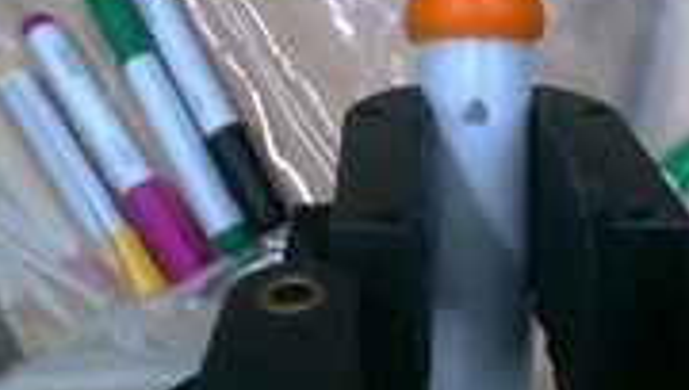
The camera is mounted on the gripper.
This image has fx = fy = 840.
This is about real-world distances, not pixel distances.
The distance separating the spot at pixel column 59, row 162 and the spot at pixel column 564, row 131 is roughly 0.28 m.
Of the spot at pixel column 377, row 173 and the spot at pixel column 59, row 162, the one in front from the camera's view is the spot at pixel column 377, row 173.
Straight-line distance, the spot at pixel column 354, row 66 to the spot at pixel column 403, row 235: 0.28 m.
